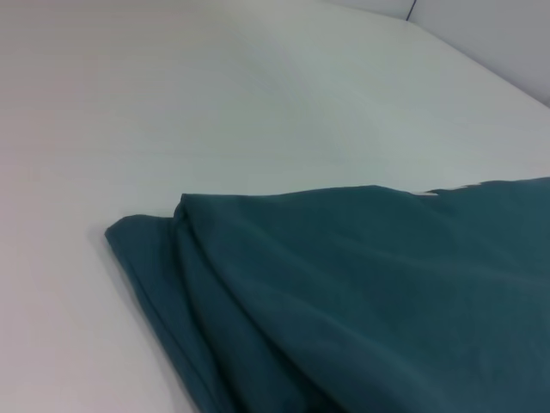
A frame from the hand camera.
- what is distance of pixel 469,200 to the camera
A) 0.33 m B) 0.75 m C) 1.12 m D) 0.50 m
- D
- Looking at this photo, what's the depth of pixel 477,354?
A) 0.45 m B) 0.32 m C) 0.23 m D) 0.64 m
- B
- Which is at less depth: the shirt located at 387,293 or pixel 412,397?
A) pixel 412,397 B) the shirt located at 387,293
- A
